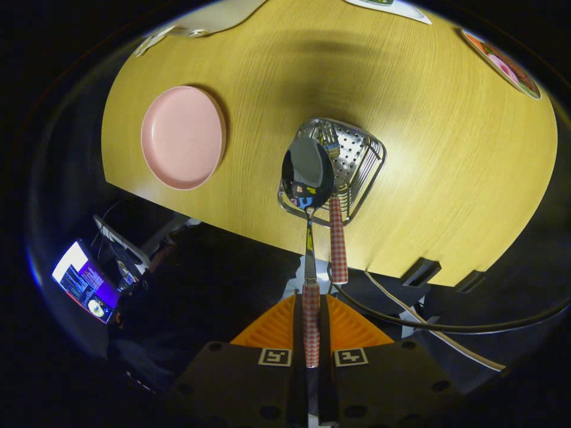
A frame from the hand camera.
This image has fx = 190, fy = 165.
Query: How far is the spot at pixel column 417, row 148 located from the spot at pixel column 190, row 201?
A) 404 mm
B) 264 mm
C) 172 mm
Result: A
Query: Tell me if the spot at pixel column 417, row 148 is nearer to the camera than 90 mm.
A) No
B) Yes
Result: A
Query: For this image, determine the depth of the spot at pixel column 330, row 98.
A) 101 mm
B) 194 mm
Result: B
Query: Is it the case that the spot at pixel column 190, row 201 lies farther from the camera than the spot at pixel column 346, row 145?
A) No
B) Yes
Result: B
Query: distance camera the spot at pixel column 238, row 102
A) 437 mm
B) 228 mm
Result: B
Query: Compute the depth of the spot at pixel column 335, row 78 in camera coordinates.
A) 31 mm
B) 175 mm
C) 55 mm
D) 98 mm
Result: B
